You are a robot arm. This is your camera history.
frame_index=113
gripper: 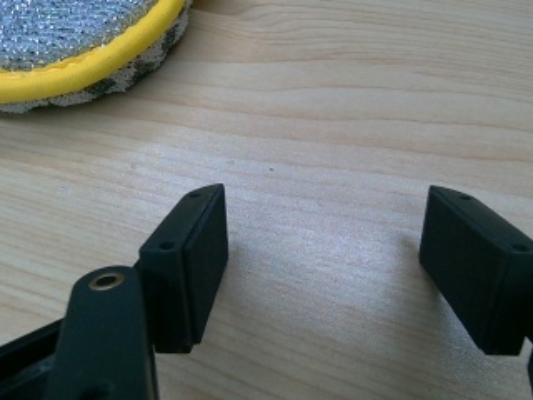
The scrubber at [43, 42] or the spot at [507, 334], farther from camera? scrubber at [43, 42]
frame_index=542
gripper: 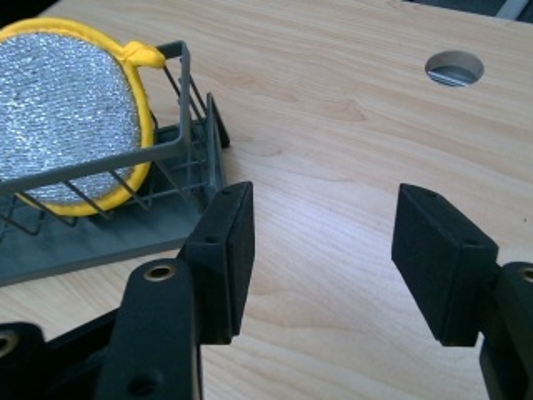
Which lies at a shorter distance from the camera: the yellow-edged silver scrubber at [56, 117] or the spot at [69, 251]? yellow-edged silver scrubber at [56, 117]
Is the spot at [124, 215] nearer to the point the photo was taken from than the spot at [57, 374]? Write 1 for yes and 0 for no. 0
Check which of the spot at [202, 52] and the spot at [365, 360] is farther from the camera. spot at [202, 52]
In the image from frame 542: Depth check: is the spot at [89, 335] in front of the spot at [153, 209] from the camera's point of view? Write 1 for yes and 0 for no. 1
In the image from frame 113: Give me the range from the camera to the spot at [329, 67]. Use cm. 14.9
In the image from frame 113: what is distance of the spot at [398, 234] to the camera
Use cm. 11.4
